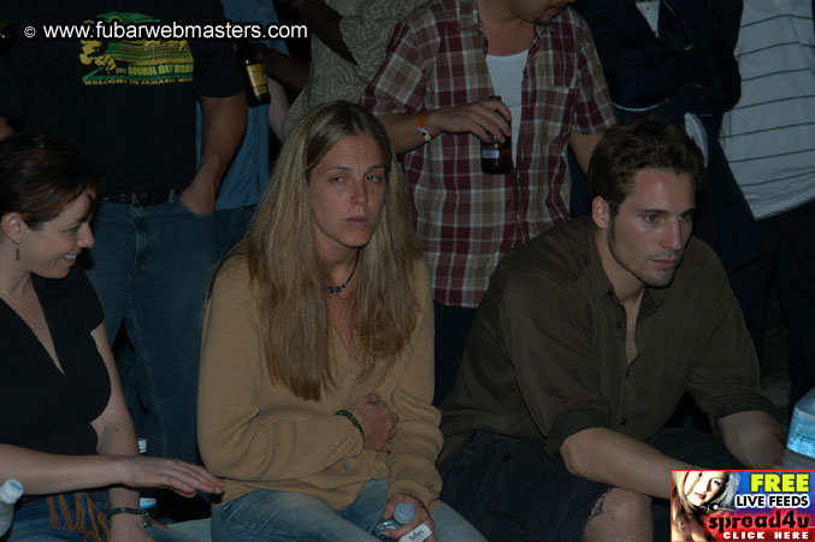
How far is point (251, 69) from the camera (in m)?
7.22
